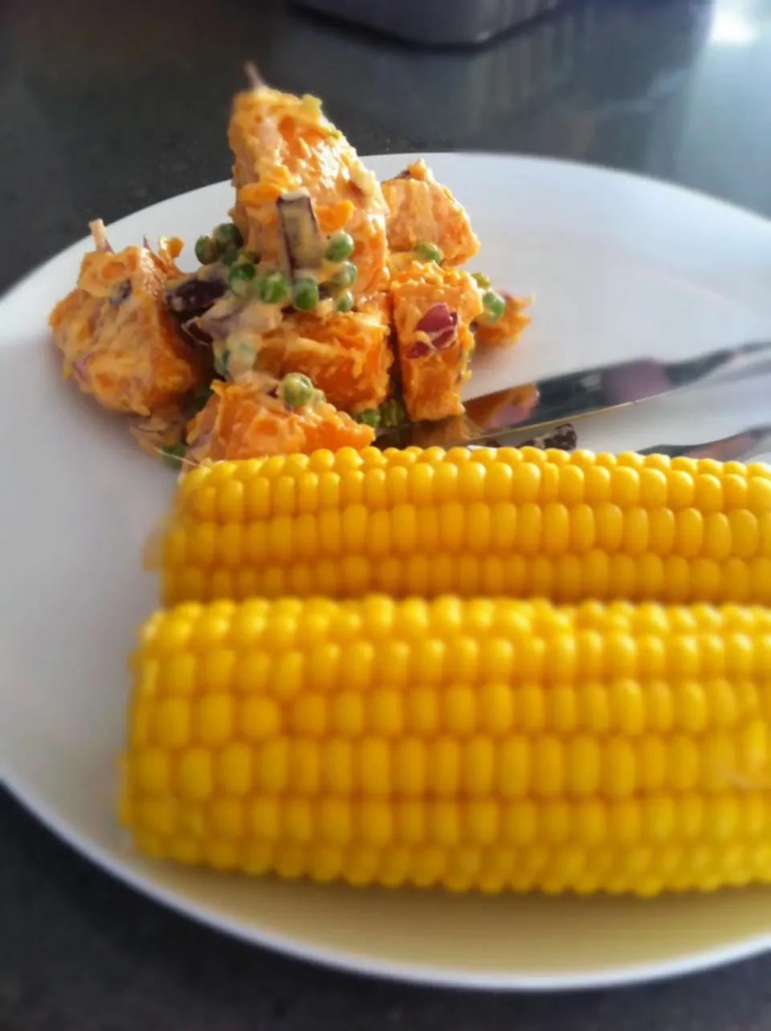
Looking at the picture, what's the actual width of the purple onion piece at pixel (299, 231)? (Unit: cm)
0.9 cm.
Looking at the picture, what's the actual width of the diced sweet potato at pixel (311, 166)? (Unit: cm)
3.3 cm.
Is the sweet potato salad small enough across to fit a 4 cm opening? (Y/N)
N.
